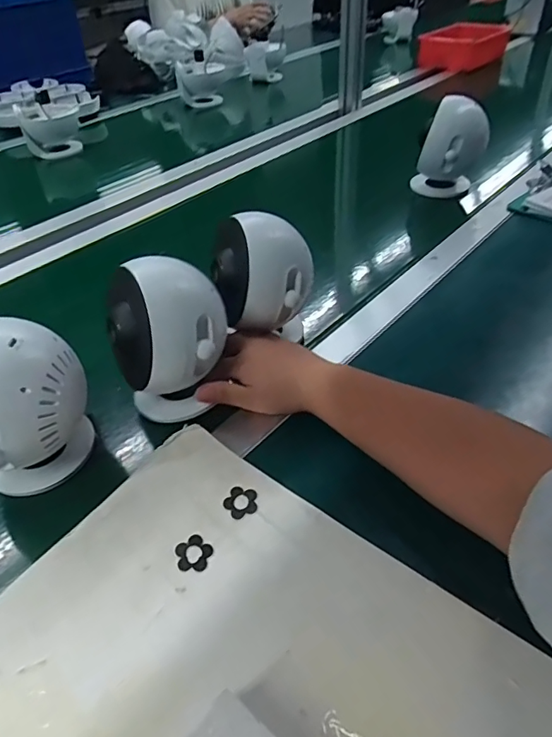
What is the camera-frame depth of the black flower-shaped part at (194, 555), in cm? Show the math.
Opposite edges: (174, 551), (214, 551)
Real size across the line of sight: about 2.9 cm
Apparent size = 214 - 174 = 40 px
Focal length: about 500 px
Distance = focal length * real size / apparent size = 500 * 2.9 / 40 = 36.2 cm
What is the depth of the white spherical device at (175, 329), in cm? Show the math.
Opposite edges: (167, 257), (167, 423)
Real size across the line of sight: about 14.4 cm
Apparent size = 423 - 257 = 166 px
Distance = focal length * real size / apparent size = 500 * 14.4 / 166 = 43.4 cm
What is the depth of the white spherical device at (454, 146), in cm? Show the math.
Opposite edges: (470, 97), (429, 198)
Real size across the line of sight: about 16.9 cm
Apparent size = sqrt((470 - 429)^2 + (198 - 97)^2) = 109 px
Distance = focal length * real size / apparent size = 500 * 16.9 / 109 = 77.5 cm
